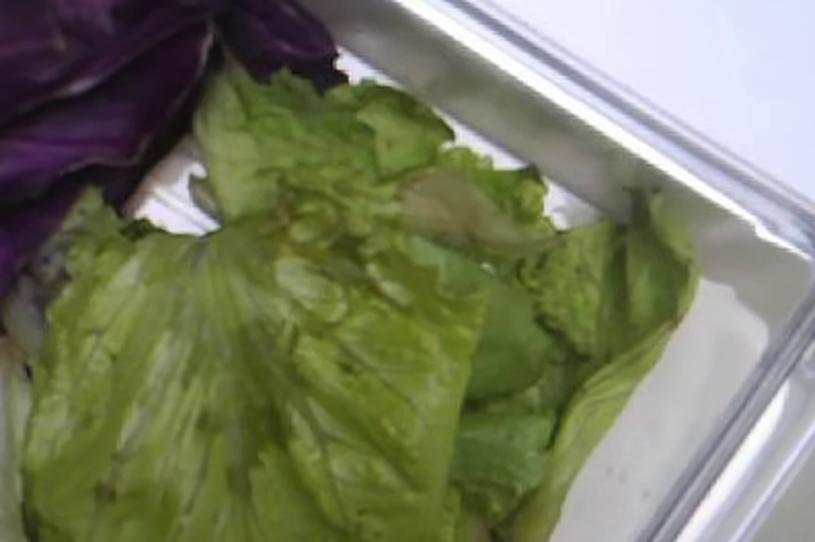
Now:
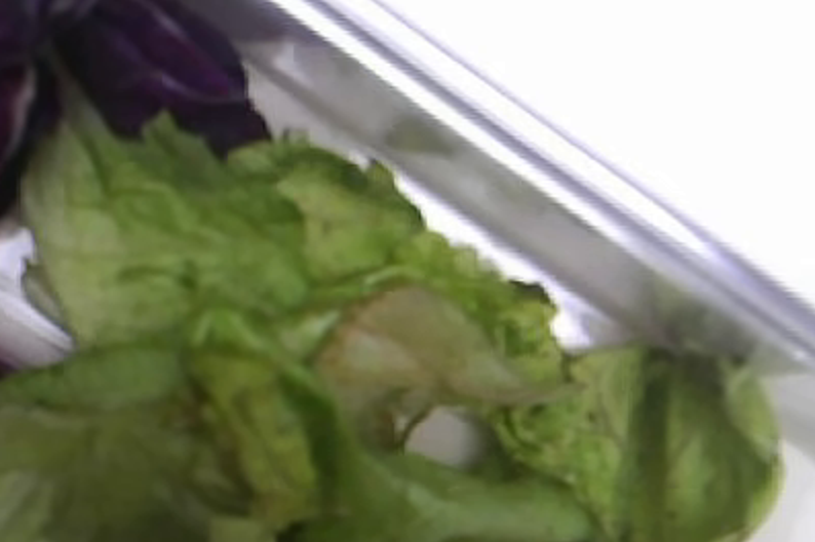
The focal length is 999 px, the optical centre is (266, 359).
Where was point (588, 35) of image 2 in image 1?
[561, 20]
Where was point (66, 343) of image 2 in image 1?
[218, 227]
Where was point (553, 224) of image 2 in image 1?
[541, 133]
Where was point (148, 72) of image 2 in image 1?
[275, 41]
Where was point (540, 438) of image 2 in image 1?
[542, 284]
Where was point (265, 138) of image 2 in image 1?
[349, 85]
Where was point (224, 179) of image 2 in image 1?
[323, 107]
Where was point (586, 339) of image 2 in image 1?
[571, 224]
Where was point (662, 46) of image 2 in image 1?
[612, 25]
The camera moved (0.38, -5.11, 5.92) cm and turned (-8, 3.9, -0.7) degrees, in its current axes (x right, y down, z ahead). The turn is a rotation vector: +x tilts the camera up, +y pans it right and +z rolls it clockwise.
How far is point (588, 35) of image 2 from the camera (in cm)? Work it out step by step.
Match in image 1: (561, 20)
Lens distortion: small
Corrected for the turn = (561, 20) rotated by (8, -3.9, 0.7) degrees = (509, -133)
Shift in y = -133 - 35 = -168 px
Pixels from centre = -133 - 359 = -492 px
Depth = (focal length · move down - pixels from centre · move ahead) / shift = (999 · (-5.11) - (-492) · 5.92) / (-168) = (-5104.89 - (-2912.64)) / (-168) = -2192.25 / (-168) = 13.0 cm
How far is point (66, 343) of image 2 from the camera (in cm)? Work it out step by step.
Match in image 1: (218, 227)
Lens distortion: small
Corrected for the turn = (218, 227) rotated by (8, -3.9, 0.7) degrees = (150, 79)
Shift in y = 79 - 343 = -264 px
Pixels from centre = 79 - 359 = -280 px
Depth = (focal length · move down - pixels from centre · move ahead) / shift = (999 · (-5.11) - (-280) · 5.92) / (-264) = (-5104.89 - (-1657.6)) / (-264) = -3447.29 / (-264) = 13.1 cm
